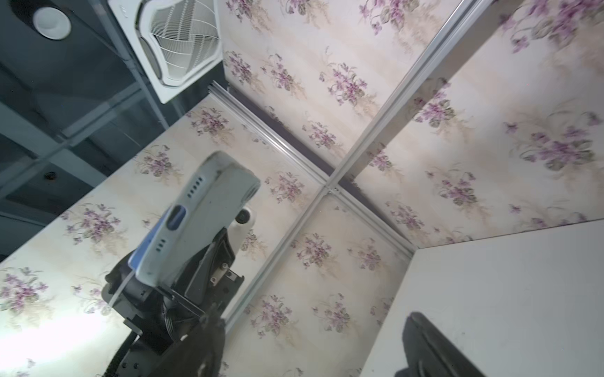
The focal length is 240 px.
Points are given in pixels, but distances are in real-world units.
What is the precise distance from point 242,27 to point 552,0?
0.678 m

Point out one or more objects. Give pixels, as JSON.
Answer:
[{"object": "phone case", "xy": [204, 214]}]

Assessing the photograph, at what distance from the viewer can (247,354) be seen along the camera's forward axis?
2.245ft

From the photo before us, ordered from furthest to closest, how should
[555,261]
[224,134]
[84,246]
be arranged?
[224,134]
[84,246]
[555,261]

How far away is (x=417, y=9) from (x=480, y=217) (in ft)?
1.525

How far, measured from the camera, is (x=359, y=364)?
2.379 ft

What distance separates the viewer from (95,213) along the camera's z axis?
715 mm

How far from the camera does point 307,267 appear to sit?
0.794 metres

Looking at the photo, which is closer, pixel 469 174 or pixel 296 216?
pixel 469 174

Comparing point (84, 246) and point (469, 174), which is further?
point (84, 246)

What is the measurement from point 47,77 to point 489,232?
3302 millimetres

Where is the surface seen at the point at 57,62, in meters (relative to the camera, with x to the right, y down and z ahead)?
(-2.136, -1.035, 2.159)

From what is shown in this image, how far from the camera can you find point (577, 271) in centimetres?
35.0

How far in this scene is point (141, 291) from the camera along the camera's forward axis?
0.316 metres

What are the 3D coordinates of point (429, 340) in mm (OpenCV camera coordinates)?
(42, 46, 74)

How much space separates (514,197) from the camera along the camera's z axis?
479 mm

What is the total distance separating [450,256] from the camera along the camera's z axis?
2.083ft

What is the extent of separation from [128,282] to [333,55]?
1.892 feet
